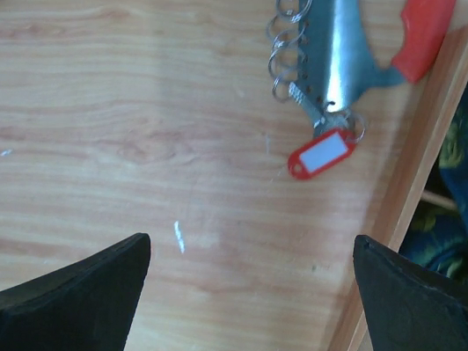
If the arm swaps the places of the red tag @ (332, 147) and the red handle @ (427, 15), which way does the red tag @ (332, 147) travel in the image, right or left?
right
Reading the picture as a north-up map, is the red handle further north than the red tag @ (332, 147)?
yes
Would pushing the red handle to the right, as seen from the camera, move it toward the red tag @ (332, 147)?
no
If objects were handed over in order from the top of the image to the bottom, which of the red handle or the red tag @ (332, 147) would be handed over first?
the red handle
